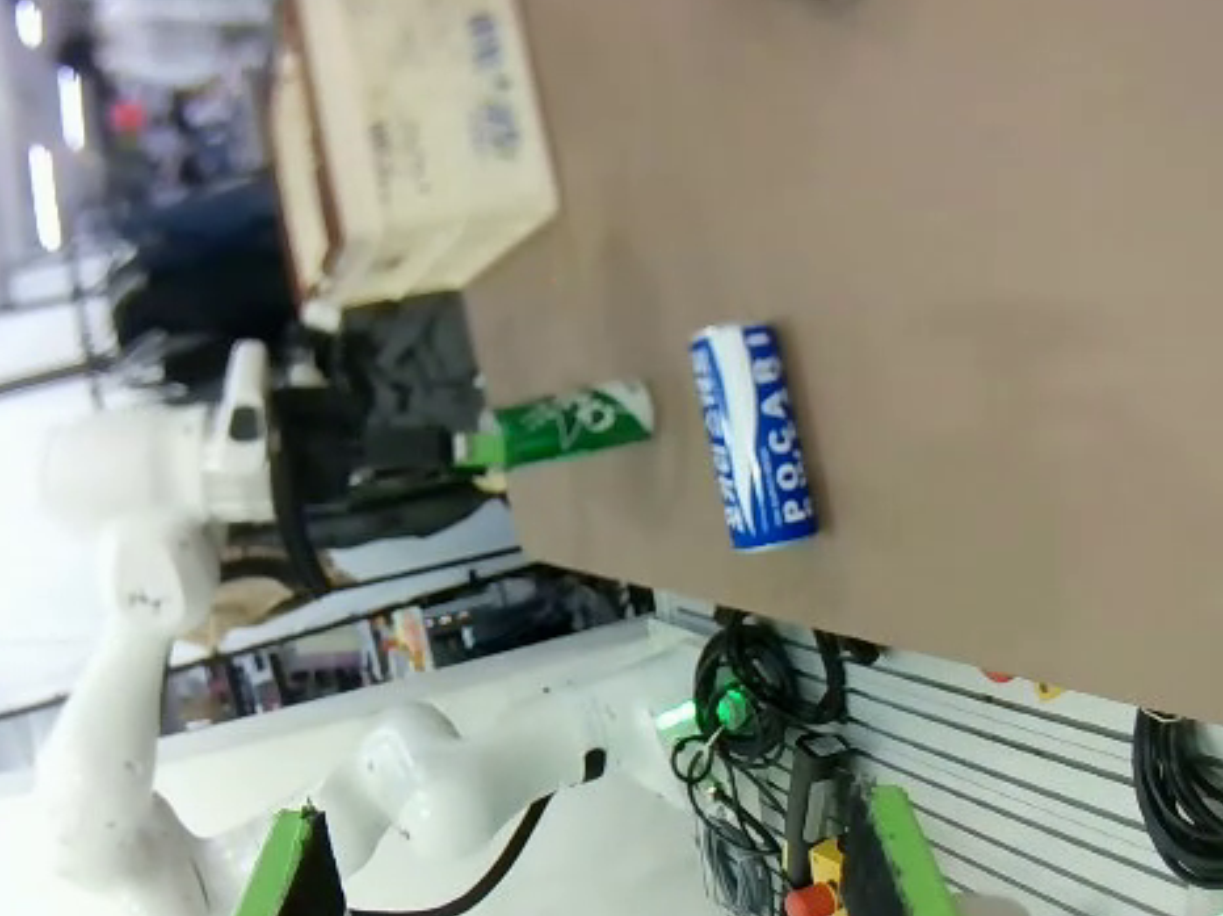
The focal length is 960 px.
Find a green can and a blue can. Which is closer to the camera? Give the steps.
Green can: pixel (612, 413), depth ≈ 73.7 cm
Blue can: pixel (751, 437), depth ≈ 54.3 cm
Depths: 54.3 < 73.7
Closer: blue can
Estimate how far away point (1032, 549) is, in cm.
40.1
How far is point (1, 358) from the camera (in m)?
2.063
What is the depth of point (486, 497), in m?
1.910
